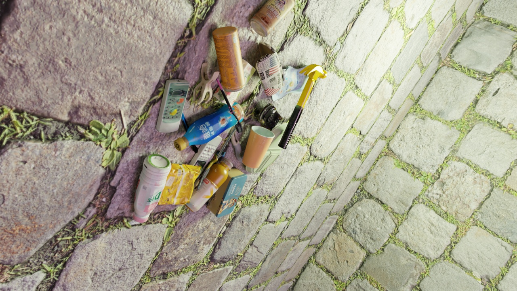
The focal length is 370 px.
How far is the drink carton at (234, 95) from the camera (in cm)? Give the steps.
Opposite edges: (251, 65), (220, 102)
Actual size across the line of sight ≈ 12.6 cm
Size in the image = sqrt((251 - 220)^2 + (102 - 65)^2) = 48 px
Distance = focal length * actual size / size in the image = 370 * 12.6 / 48 = 97.1 cm
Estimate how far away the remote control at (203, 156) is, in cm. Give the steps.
Opposite edges: (222, 138), (200, 171)
Actual size across the line of sight ≈ 11.7 cm
Size in the image = sqrt((222 - 200)^2 + (171 - 138)^2) = 40 px
Distance = focal length * actual size / size in the image = 370 * 11.7 / 40 = 108.2 cm
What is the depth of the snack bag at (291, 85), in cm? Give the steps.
Opposite edges: (306, 66), (273, 100)
Actual size across the line of sight ≈ 15.5 cm
Size in the image = sqrt((306 - 273)^2 + (100 - 66)^2) = 47 px
Distance = focal length * actual size / size in the image = 370 * 15.5 / 47 = 122.0 cm
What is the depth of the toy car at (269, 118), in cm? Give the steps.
Opposite edges: (276, 109), (261, 125)
Actual size across the line of sight ≈ 7.0 cm
Size in the image = sqrt((276 - 261)^2 + (125 - 109)^2) = 22 px
Distance = focal length * actual size / size in the image = 370 * 7.0 / 22 = 117.7 cm
